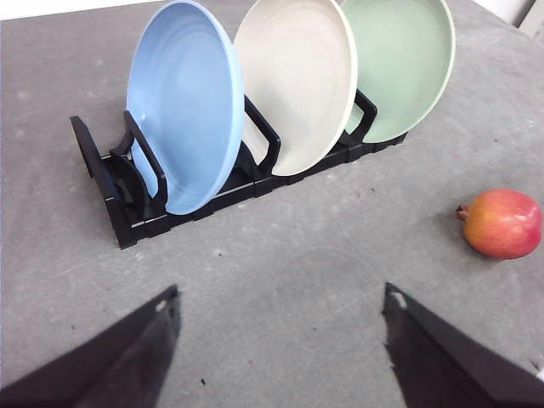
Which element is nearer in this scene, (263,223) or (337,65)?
(337,65)

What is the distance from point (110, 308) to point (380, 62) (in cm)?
43.1

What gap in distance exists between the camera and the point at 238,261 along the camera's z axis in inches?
16.05

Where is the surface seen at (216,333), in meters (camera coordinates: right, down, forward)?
(-0.062, 0.121, 0.358)

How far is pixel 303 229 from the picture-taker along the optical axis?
1.461ft

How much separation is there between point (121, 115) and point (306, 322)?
36.2 centimetres

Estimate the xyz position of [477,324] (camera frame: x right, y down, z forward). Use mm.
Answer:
(201, 125, 402)

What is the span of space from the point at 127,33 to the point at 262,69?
0.303m

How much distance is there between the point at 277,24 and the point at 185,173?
0.655 feet

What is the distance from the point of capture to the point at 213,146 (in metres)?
0.366

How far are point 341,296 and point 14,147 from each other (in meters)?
0.413

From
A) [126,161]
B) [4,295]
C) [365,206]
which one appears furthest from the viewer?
[365,206]

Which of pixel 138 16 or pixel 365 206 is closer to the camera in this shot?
pixel 365 206

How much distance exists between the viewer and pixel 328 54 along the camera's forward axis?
397 millimetres

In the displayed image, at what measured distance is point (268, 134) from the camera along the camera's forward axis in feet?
1.415

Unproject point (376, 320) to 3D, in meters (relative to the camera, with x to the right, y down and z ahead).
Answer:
(0.093, 0.118, 0.388)

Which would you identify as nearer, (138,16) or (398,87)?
(398,87)

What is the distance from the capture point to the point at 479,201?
440 mm

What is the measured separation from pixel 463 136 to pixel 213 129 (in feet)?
1.364

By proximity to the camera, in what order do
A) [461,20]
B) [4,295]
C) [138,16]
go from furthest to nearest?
[461,20]
[138,16]
[4,295]

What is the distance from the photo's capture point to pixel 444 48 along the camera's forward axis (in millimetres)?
442

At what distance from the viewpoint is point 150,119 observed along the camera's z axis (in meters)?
0.440

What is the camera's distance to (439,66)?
17.69 inches
